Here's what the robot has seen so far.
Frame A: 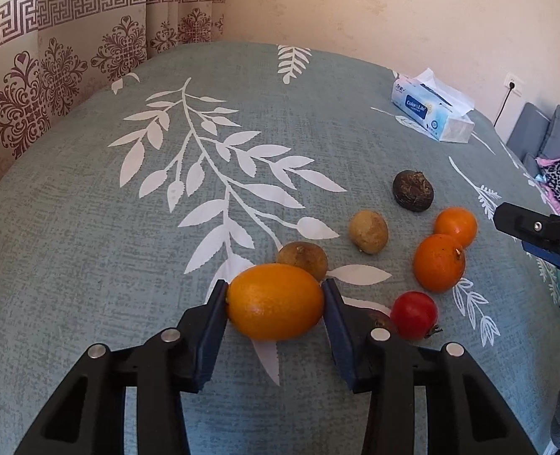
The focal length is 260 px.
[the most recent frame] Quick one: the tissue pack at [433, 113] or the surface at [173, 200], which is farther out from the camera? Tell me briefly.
The tissue pack at [433, 113], I'd say.

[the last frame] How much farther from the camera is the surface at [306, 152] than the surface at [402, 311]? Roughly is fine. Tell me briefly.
About 10 cm further away.

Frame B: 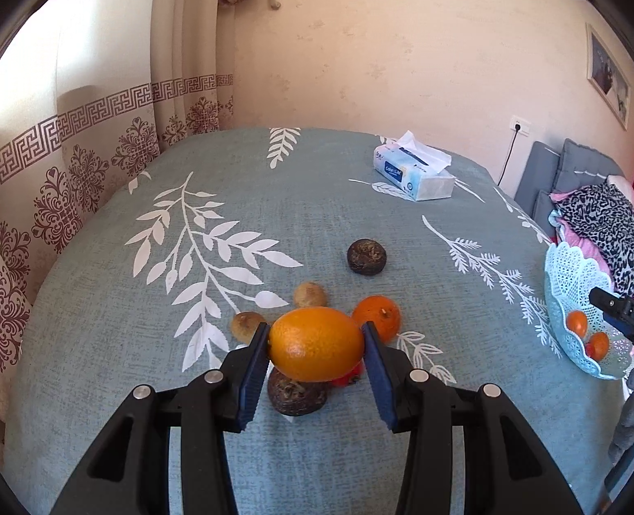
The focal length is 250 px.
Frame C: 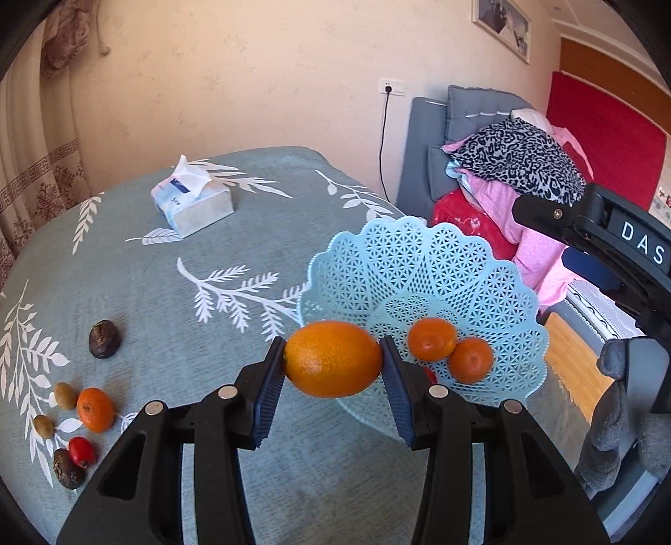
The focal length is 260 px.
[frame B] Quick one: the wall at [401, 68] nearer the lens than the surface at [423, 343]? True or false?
false

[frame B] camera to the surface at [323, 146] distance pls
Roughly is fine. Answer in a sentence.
The depth is 46 cm.

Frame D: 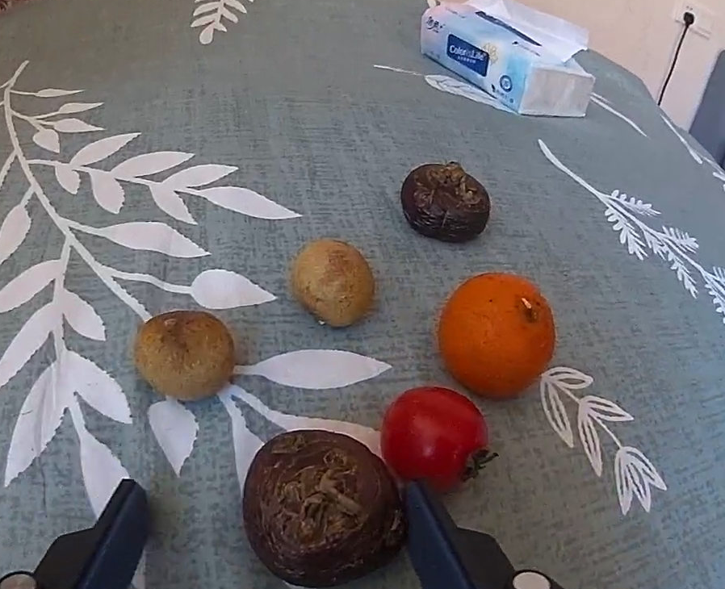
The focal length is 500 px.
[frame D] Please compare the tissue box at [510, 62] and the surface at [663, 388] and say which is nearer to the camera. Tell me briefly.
The surface at [663, 388], by the look of it.

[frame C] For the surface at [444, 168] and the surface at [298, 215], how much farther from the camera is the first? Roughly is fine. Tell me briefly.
Roughly 90 cm.

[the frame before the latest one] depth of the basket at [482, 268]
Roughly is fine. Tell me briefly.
24 cm, roughly.

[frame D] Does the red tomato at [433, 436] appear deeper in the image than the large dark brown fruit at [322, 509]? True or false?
true

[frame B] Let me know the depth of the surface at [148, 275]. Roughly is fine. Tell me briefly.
Depth: 21 cm.

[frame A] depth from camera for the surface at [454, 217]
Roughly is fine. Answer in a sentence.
The depth is 17 cm.

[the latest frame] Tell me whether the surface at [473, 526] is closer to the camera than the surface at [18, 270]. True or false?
true

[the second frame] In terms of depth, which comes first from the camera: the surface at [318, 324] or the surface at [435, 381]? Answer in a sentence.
That's the surface at [435, 381].

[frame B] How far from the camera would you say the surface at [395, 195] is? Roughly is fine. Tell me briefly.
37 cm from the camera.

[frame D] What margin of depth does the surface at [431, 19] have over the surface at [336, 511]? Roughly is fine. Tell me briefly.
Close to 27 cm.

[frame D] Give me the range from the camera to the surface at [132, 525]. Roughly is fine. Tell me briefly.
Roughly 9 cm from the viewpoint.

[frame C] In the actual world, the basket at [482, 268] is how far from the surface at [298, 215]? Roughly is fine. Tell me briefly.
25 cm

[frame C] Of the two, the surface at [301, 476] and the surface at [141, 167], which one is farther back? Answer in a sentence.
I'd go with the surface at [141, 167].

